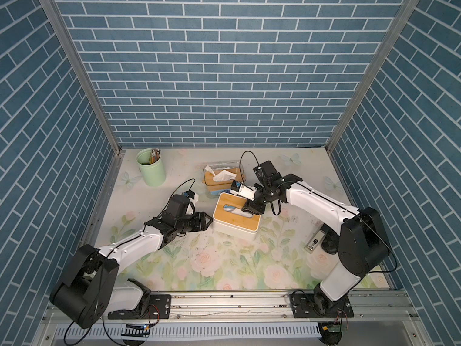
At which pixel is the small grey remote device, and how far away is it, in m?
(312, 245), 0.860 m
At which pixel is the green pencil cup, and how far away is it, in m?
(153, 174), 0.983 m
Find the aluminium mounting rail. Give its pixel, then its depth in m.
(387, 306), 0.772 m
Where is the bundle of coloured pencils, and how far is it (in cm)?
(155, 154), 96.0 cm
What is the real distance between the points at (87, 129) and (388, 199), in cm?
127.4
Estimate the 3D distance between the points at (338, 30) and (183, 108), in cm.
69.2
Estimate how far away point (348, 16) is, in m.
0.785
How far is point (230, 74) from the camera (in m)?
0.944
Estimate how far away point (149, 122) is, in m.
1.135
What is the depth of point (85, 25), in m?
0.801
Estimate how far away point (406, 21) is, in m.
0.773
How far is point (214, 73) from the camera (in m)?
0.944
